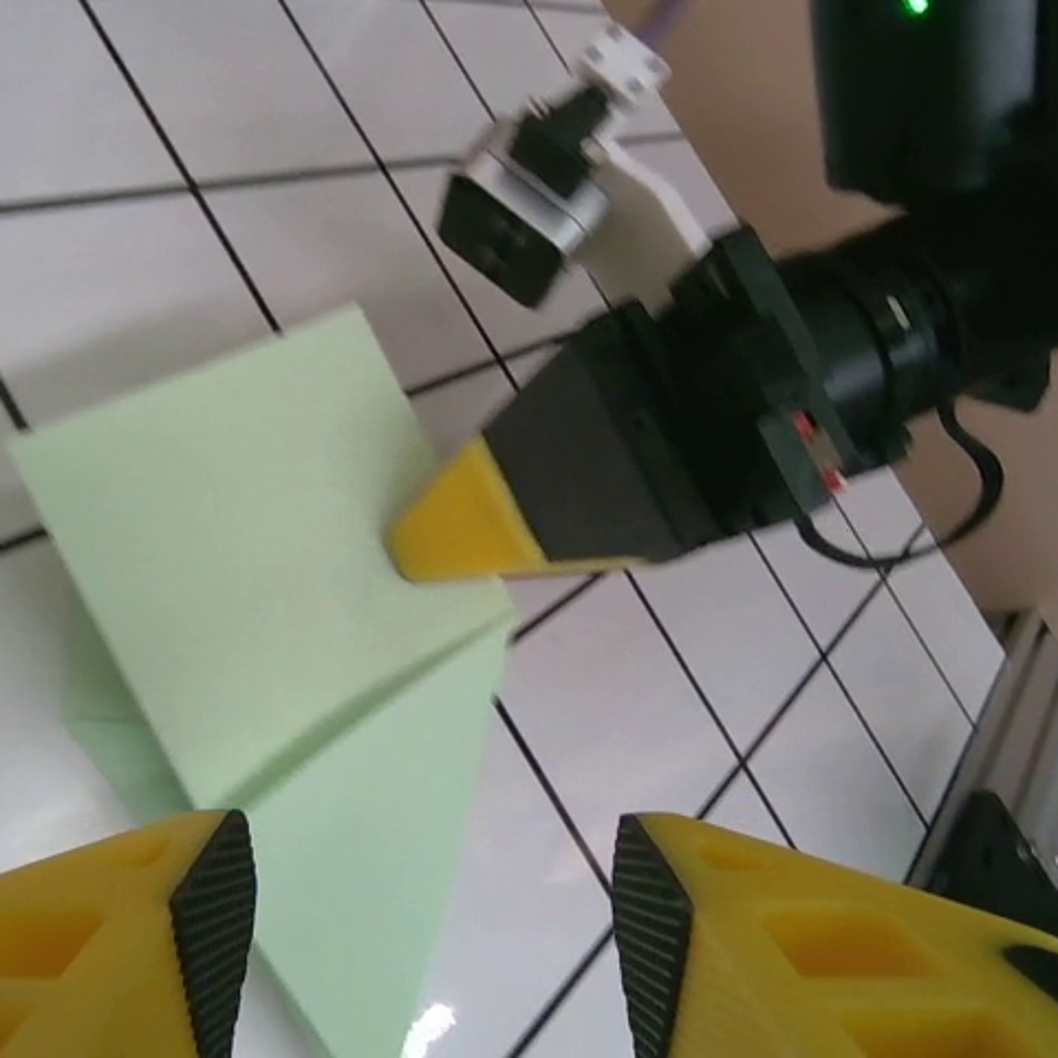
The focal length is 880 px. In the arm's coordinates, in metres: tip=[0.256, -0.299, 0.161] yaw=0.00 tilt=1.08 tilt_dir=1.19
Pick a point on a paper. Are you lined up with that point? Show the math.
Paper: pixel (309, 688)
Spot straight below the gripper: (60, 934)
Gap right in the picture ≈ 0.038 m
Gap up in the picture ≈ 0.056 m
Picture right, in the arm's axes = (cos(yaw), sin(yaw)) = (cos(0.00), sin(0.00)) = (1.000, 0.000)
Picture up, in the arm's axes = (-sin(yaw), cos(yaw)) = (0.000, 1.000)
Move = gap right × picture right + gap up × picture up = 0.038 × (1.000, 0.000) + 0.056 × (0.000, 1.000) = (0.038, 0.056) m
Goal = tip + move = (0.256, -0.299) + (0.038, 0.056) = (0.294, -0.243) m
Distance to move = √(0.038² + 0.056²) = 0.068 m
Lined up (within 0.02 m)? 0.068 ≥ 0.02, so no
